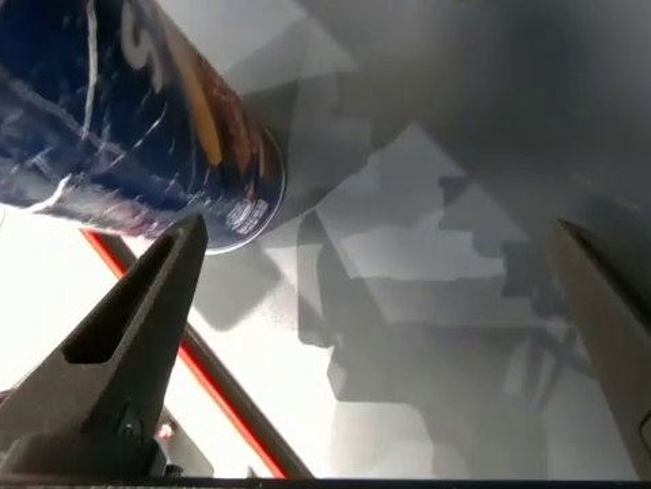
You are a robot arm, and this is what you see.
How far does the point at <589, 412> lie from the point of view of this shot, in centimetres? Roughly 19.2 cm.
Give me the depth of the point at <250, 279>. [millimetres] It's roughly 217 mm from the lens.
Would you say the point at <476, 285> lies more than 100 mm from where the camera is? Yep
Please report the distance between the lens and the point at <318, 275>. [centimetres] 21.4 cm.
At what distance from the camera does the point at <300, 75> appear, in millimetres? Roughly 232 mm from the viewpoint.
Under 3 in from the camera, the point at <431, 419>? Nope
